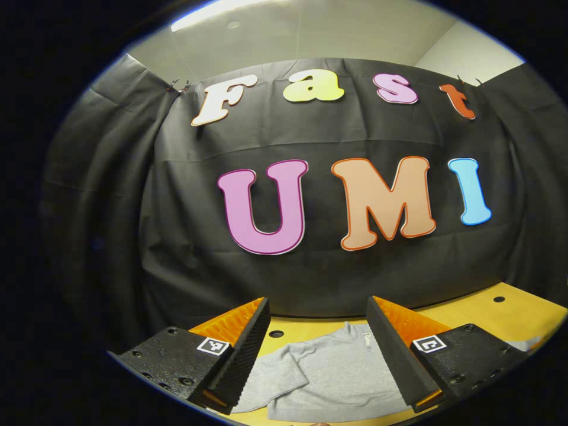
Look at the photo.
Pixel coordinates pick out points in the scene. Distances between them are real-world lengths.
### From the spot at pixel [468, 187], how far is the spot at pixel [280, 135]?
69.0 centimetres

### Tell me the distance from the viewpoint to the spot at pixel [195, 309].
61.2 centimetres

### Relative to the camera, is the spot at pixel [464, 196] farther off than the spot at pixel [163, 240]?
No

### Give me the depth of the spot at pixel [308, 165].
55.4 centimetres

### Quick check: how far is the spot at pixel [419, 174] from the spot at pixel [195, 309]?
98.7 centimetres

